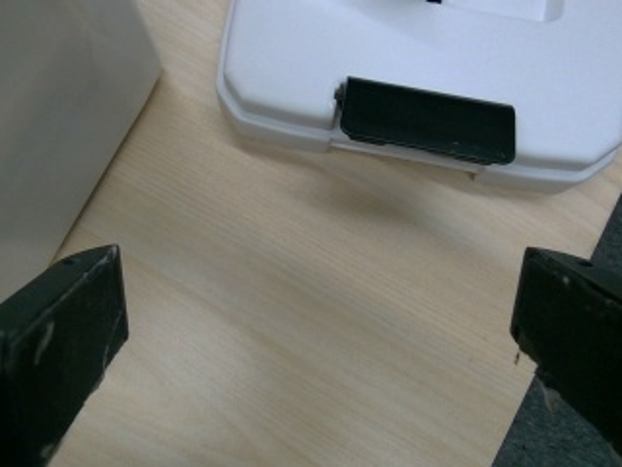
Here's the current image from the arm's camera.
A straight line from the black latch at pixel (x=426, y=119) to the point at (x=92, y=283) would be 13.2 cm long.
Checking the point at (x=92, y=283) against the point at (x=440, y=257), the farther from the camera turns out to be the point at (x=440, y=257).
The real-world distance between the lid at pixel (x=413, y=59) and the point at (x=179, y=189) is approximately 11.9 cm.
